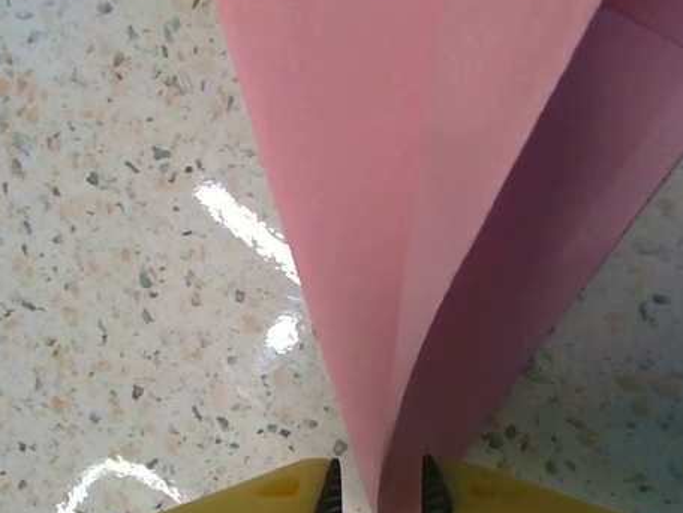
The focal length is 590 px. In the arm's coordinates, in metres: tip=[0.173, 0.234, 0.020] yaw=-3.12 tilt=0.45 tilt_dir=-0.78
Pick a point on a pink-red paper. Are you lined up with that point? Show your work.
Pink-red paper: at (406, 38)
Where the gripper would land: (391, 474)
Offset right in the picture ≈ 0.002 m
Offset up in the picture ≈ 0.069 m
Picture right, in the arm's axes = (cos(yaw), sin(yaw)) = (cos(-3.12), sin(-3.12)) = (-1.000, -0.022)
Picture up, in the arm's axes = (-sin(yaw), cos(yaw)) = (0.022, -1.000)
Move = offset right × picture right + offset up × picture up = 0.002 × (-1.000, -0.022) + 0.069 × (0.022, -1.000) = (0.000, -0.069) m
Target = tip + move = (0.173, 0.234) + (0.000, -0.069) = (0.173, 0.165) m
Length of the move = √(0.000² + (-0.069)²) = 0.069 m
Lined up (within 0.02 m)? 0.069 ≥ 0.02, so no
